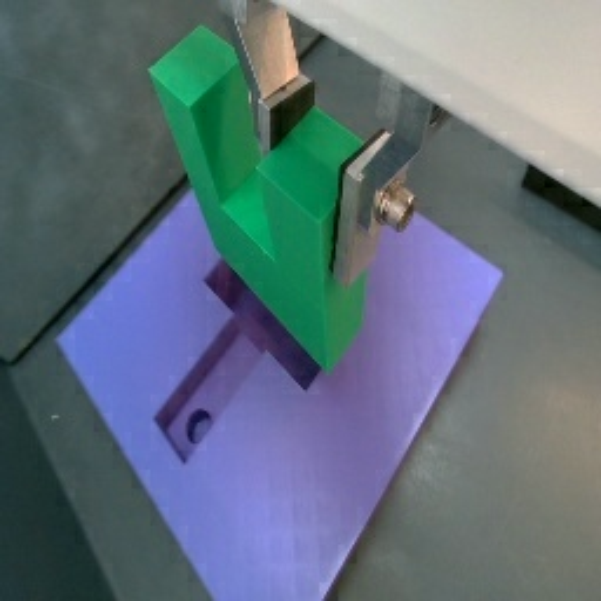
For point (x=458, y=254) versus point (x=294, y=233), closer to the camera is point (x=294, y=233).
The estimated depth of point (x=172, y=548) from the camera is 10.2 in.
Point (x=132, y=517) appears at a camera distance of 10.6 in.
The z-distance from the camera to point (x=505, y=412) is 10.3 in.
